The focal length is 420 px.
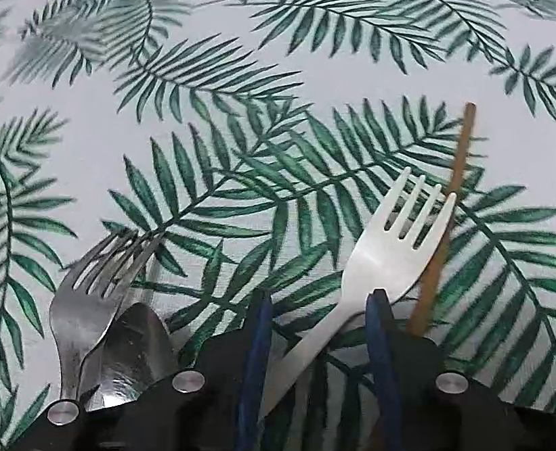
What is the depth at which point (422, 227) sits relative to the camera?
0.468ft

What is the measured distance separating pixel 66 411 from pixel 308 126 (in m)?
0.148

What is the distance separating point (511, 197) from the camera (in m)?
0.148

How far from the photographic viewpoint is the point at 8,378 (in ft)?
0.425

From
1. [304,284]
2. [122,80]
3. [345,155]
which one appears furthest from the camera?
[122,80]

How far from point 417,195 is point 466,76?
0.289 ft

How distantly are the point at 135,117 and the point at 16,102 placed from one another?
0.112m

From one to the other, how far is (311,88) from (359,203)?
7.3 centimetres

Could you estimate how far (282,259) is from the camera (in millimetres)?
146

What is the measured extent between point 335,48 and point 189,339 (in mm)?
169

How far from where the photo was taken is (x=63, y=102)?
8.71 inches

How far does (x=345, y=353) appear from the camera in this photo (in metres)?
0.125

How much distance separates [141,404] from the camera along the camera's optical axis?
75 millimetres

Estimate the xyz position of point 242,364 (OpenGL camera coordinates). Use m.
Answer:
(-0.008, -0.031, -0.090)

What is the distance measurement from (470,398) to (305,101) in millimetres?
154

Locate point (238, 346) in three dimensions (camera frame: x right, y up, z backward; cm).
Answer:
(-1.0, -2.9, -9.6)

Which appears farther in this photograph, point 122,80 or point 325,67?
point 122,80

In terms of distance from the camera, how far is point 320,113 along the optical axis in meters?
0.185

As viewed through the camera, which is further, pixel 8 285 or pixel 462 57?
pixel 462 57

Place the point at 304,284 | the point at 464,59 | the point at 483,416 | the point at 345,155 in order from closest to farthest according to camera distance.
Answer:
the point at 483,416 → the point at 304,284 → the point at 345,155 → the point at 464,59

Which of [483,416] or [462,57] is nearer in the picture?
[483,416]

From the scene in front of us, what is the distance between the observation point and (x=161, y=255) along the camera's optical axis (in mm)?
154

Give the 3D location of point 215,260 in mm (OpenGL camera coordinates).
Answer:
(-23, -13, -149)
